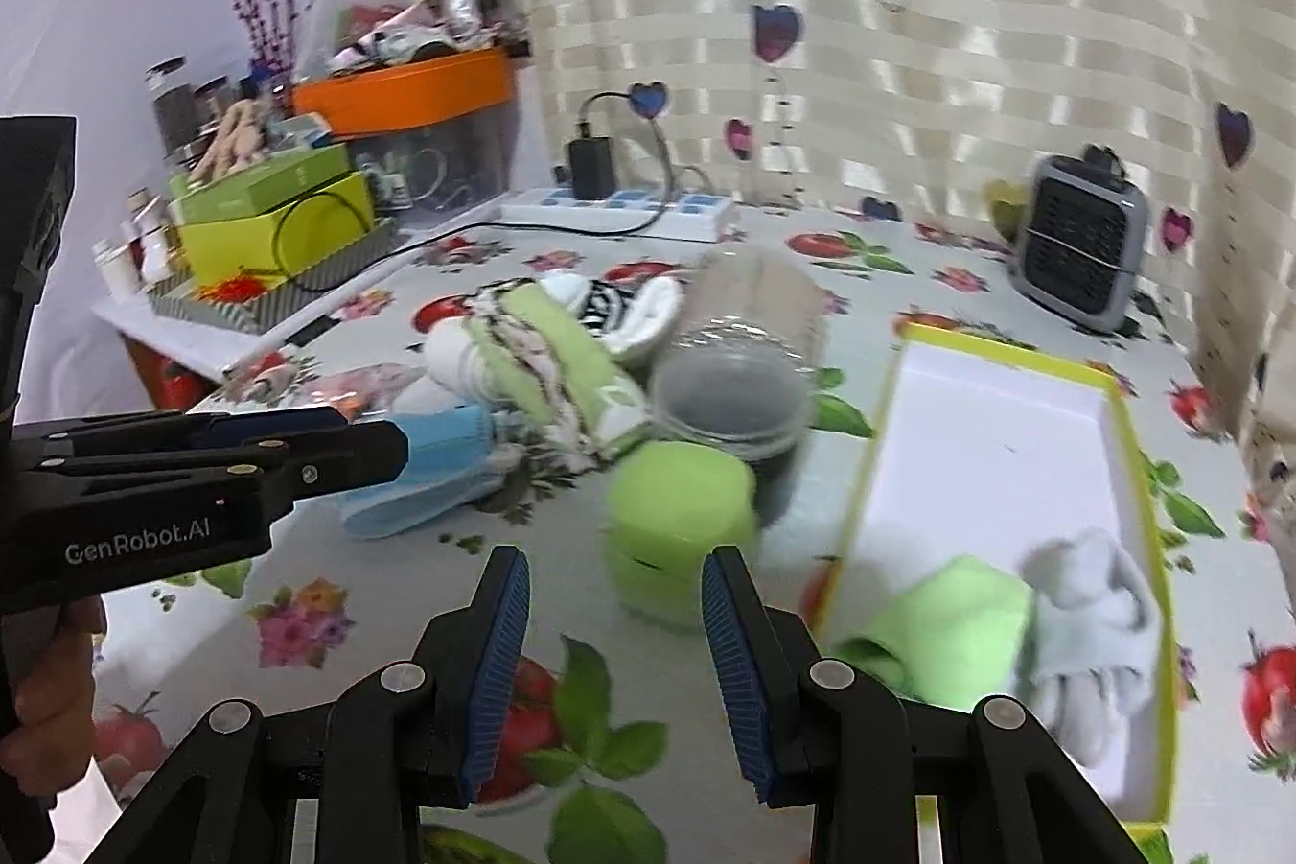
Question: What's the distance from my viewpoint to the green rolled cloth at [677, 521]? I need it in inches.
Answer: About 7.7 in.

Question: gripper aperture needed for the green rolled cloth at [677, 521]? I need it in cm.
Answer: About 5.4 cm.

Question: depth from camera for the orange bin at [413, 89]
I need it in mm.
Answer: About 572 mm.

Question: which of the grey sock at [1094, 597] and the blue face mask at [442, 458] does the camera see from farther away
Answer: The blue face mask.

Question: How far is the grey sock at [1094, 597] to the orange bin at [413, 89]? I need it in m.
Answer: About 0.723 m.

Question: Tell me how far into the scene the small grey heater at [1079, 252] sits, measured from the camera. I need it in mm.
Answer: About 355 mm.

